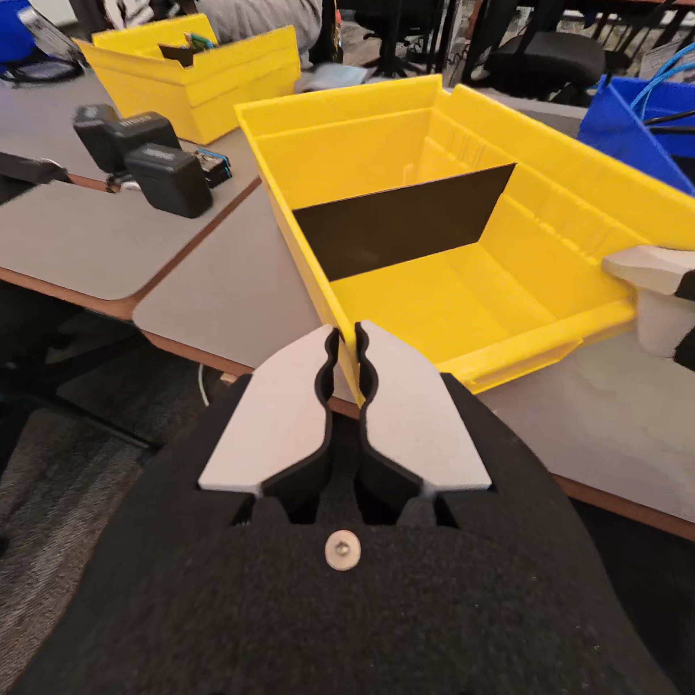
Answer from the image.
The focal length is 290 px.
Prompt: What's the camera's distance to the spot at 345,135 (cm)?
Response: 29.8

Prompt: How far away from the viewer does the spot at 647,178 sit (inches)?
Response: 6.9

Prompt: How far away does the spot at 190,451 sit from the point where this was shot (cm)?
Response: 7.0

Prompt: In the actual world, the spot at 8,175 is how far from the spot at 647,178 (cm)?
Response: 71.7

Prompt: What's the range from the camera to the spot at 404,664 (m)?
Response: 0.038

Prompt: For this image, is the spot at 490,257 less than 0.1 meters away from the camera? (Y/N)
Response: N

